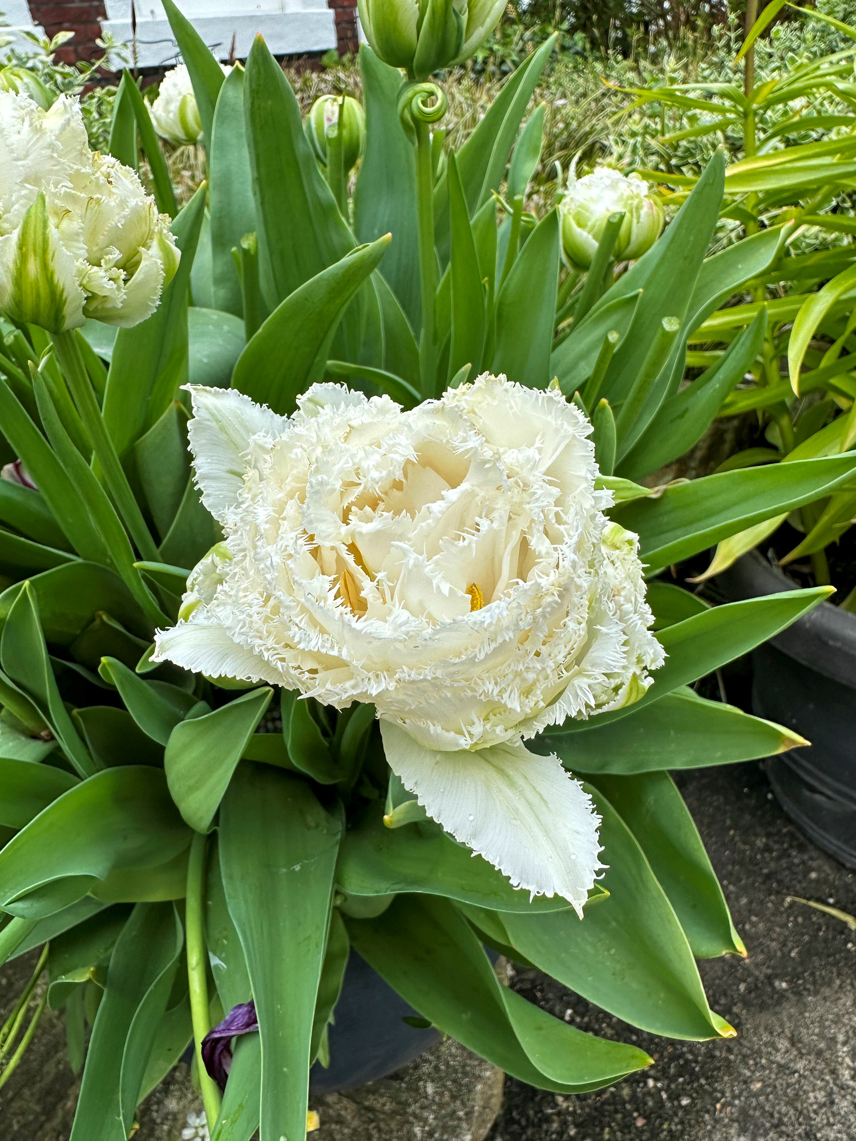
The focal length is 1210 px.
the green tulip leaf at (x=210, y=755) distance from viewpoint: 0.360 m
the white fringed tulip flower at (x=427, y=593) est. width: 0.091 m
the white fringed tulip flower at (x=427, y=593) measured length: 0.151 m
